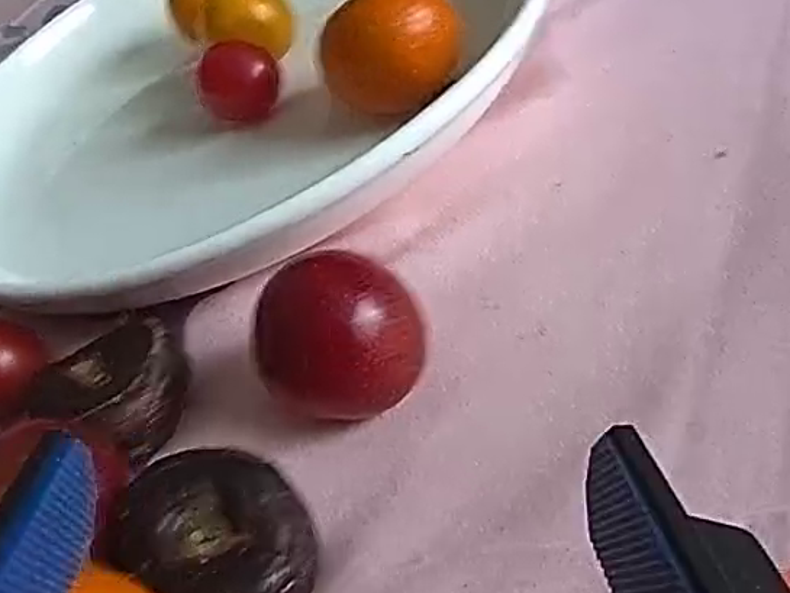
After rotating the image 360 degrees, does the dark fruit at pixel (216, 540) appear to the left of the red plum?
yes
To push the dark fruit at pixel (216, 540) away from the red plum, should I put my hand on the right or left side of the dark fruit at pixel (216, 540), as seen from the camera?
right
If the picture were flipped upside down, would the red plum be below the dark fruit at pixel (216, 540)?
yes
